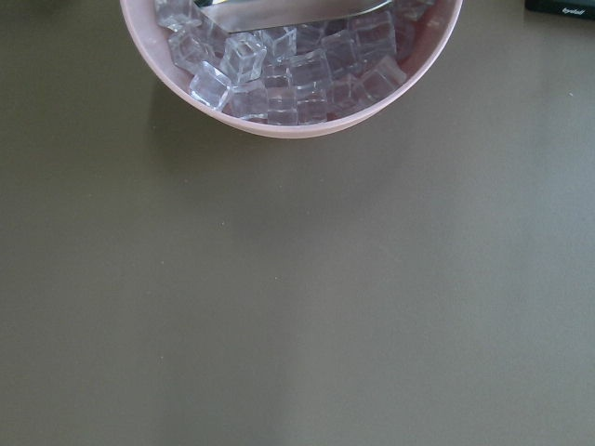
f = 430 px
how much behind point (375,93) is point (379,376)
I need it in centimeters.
about 4.9 cm
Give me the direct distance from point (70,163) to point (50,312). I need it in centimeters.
about 11.6 cm
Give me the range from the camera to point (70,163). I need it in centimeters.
about 33.7 cm
